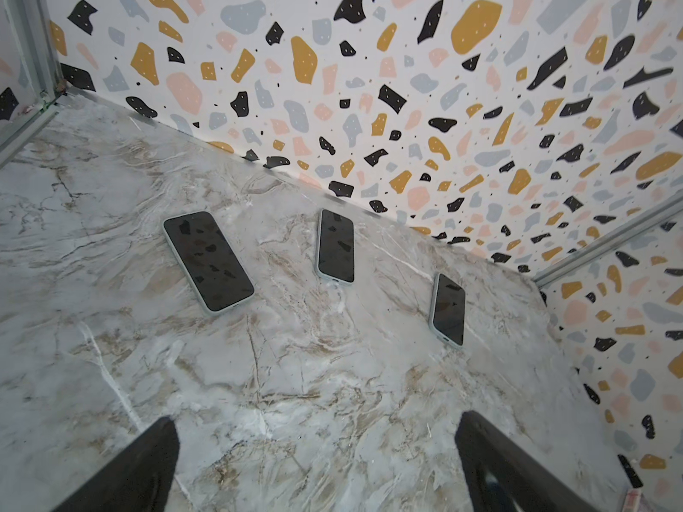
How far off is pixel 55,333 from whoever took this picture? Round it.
26cm.
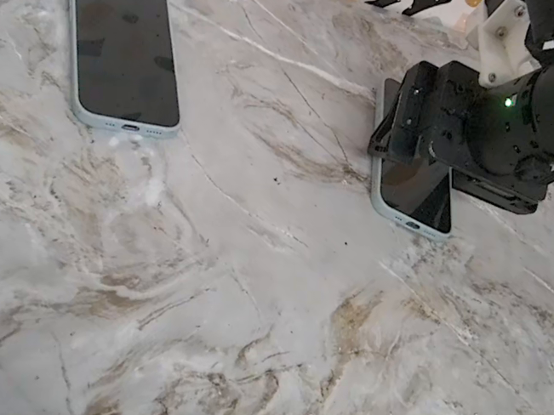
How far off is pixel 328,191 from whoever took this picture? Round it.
45cm.
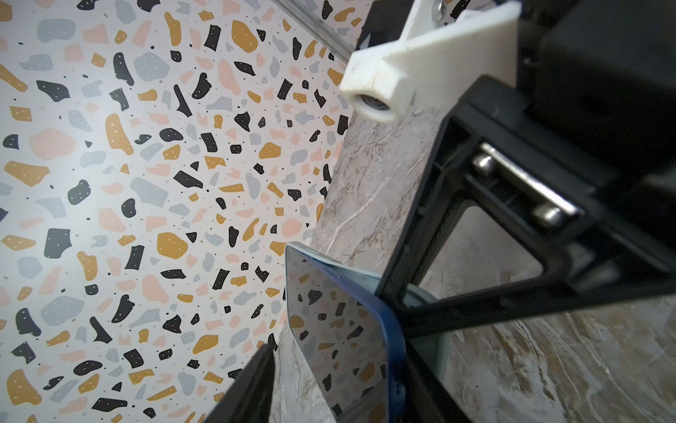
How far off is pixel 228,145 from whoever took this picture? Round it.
59cm.
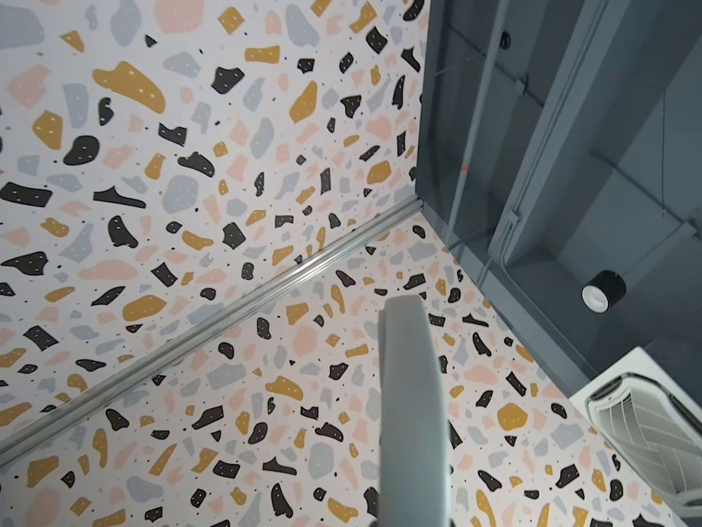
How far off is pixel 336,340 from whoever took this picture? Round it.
87cm.
